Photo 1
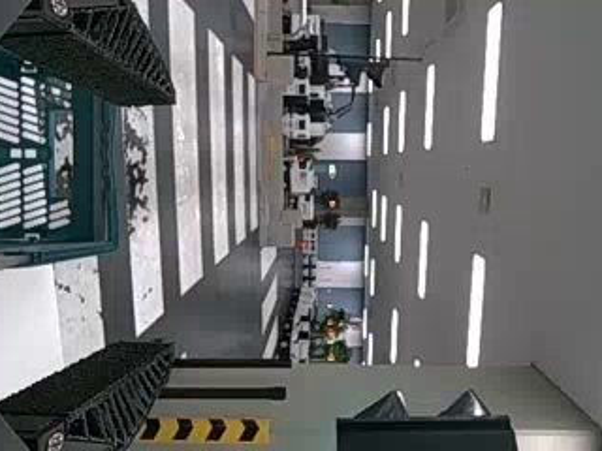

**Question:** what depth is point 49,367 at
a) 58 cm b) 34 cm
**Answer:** a

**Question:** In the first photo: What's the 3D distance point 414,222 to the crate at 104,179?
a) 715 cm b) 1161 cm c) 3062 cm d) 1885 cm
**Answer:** a

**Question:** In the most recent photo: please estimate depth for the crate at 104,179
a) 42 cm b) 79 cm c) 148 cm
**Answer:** a

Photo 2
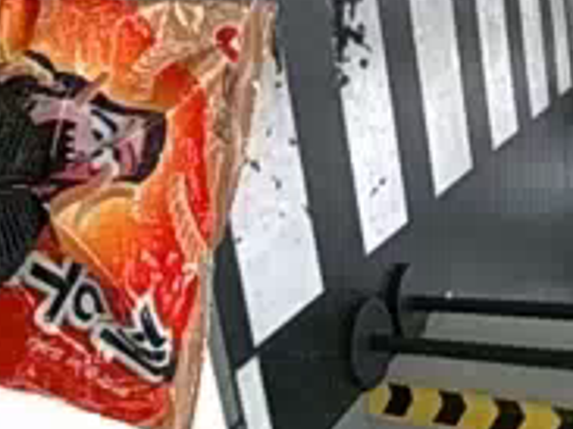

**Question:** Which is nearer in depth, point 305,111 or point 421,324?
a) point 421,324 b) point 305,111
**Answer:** b

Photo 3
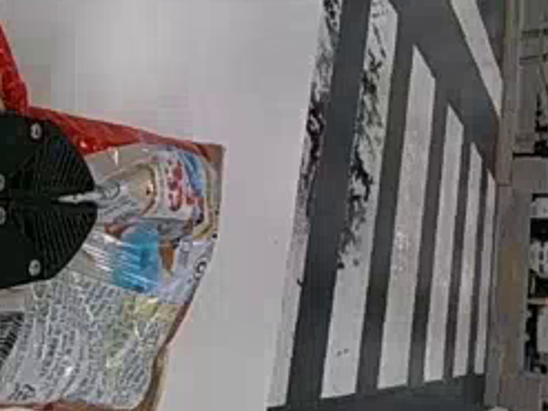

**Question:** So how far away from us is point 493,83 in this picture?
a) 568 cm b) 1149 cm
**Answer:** a

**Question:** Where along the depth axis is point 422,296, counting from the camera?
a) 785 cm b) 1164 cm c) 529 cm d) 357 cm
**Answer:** d

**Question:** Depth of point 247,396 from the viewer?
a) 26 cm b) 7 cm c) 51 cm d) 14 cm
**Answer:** c

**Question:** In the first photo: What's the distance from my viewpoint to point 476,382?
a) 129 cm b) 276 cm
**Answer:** b

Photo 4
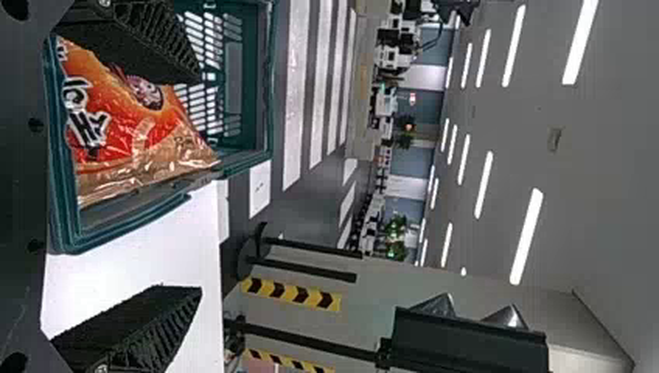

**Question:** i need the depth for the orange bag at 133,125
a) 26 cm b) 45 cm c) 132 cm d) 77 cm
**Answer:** a

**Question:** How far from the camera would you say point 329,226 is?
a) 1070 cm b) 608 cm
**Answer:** b

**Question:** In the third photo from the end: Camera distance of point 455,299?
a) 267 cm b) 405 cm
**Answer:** a

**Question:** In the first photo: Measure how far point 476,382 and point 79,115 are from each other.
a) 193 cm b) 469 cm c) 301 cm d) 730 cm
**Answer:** c

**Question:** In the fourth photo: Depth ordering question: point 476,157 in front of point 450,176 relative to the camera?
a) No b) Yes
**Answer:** b

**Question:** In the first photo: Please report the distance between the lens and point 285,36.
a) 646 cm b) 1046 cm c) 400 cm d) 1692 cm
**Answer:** a

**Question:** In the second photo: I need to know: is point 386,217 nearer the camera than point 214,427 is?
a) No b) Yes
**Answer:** a

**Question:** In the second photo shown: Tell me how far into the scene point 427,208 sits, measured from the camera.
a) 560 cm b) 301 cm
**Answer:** b

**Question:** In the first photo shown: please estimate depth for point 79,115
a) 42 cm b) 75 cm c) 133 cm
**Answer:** a

